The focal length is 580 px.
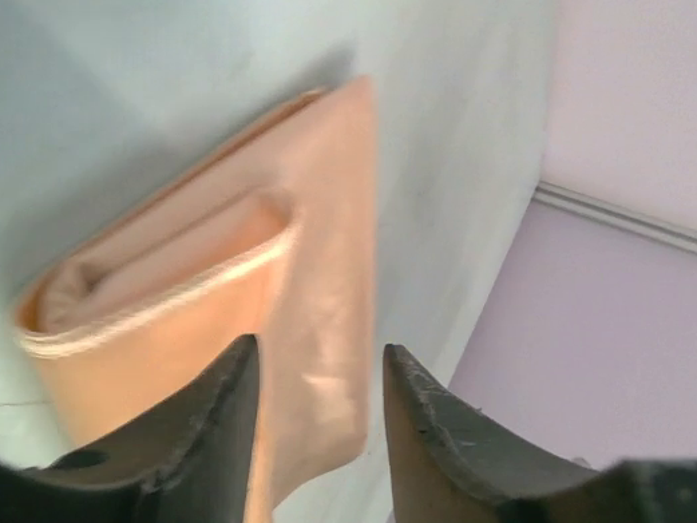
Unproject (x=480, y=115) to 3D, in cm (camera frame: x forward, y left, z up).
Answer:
(45.0, -10.1, 11.1)

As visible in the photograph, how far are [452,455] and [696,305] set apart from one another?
959 mm

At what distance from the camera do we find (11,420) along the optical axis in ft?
0.464

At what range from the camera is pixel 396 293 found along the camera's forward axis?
424 mm

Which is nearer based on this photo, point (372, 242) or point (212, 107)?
point (212, 107)

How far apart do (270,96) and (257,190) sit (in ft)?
0.114

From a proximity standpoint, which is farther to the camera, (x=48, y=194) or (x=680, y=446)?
(x=680, y=446)

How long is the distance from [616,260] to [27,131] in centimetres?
95.1

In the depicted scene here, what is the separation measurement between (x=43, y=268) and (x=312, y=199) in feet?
0.341

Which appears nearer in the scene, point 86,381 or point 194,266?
point 86,381

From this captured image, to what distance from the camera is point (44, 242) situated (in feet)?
0.434

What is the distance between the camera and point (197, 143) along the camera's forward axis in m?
0.169

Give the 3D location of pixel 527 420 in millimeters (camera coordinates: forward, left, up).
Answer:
(909, -283, -253)

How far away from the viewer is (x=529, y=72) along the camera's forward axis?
0.552 m

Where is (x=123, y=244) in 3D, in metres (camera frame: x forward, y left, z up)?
(0.149, 0.059, 0.004)

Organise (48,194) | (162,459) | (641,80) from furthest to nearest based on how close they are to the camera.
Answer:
1. (641,80)
2. (48,194)
3. (162,459)

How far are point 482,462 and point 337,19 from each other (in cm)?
18.2

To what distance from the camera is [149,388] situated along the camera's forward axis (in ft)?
0.506

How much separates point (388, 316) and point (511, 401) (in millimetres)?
577

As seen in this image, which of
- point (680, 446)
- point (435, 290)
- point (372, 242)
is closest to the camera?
point (372, 242)

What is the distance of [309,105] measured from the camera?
20.8 centimetres

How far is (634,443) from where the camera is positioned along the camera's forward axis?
0.861 metres

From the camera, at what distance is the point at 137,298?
0.143m
